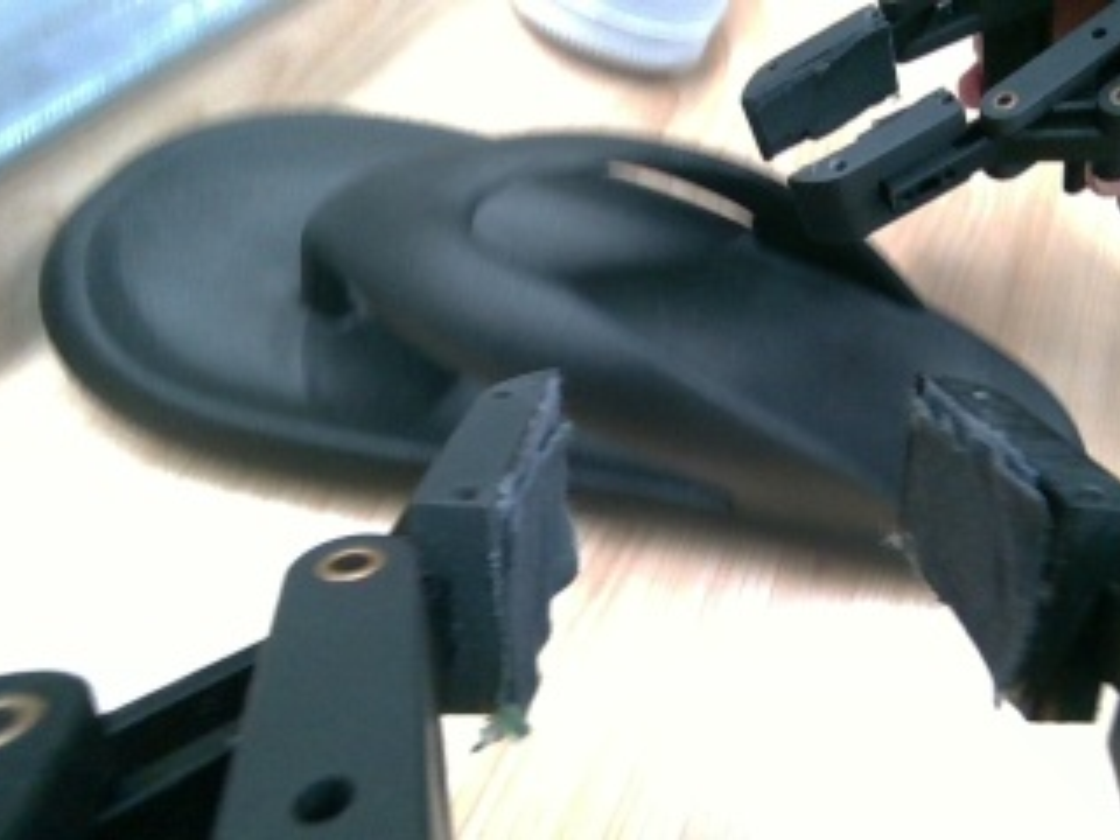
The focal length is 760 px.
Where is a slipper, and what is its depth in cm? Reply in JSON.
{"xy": [323, 267], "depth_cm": 17.4}
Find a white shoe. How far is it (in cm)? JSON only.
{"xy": [649, 36], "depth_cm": 26.8}
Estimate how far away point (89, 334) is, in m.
0.163
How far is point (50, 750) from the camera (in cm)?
5.2
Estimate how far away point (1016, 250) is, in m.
0.320
